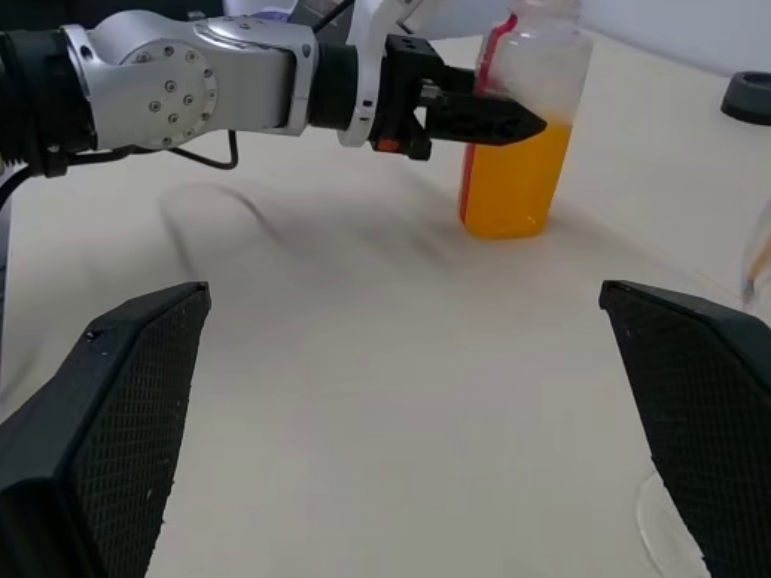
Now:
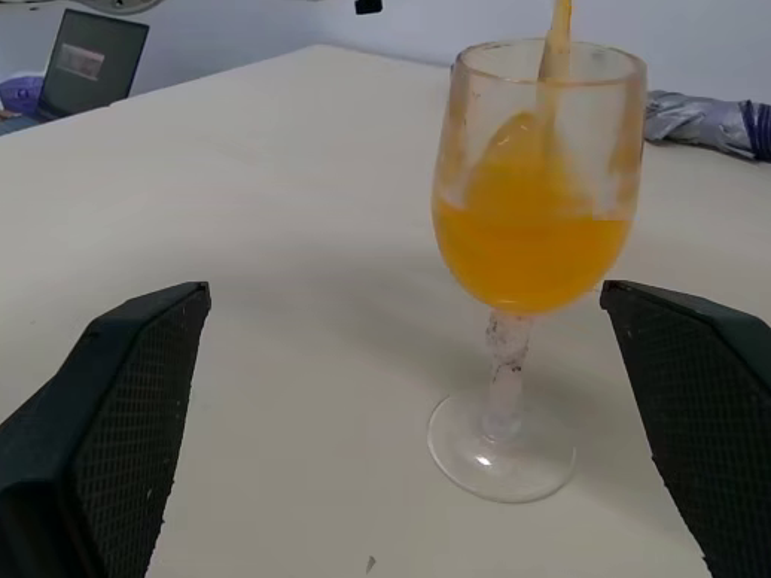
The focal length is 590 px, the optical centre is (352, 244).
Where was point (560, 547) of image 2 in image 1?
out of view
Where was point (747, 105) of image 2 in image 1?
out of view
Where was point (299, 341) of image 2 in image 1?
[504, 342]
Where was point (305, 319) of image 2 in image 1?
[515, 319]
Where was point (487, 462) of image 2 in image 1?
hidden
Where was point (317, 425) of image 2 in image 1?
[509, 442]
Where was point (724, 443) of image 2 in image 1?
on the gripper
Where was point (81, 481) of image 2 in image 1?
on the gripper
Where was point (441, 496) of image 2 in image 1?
out of view
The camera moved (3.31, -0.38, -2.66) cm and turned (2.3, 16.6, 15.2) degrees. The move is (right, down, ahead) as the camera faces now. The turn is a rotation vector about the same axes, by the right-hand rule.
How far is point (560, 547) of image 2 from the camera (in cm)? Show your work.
Same point in image 1: out of view, so can't triangulate
Depth by eye ≈ 23.7 cm
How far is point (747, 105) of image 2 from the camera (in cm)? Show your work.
Same point in image 1: out of view, so can't triangulate
Depth by eye ≈ 52.9 cm
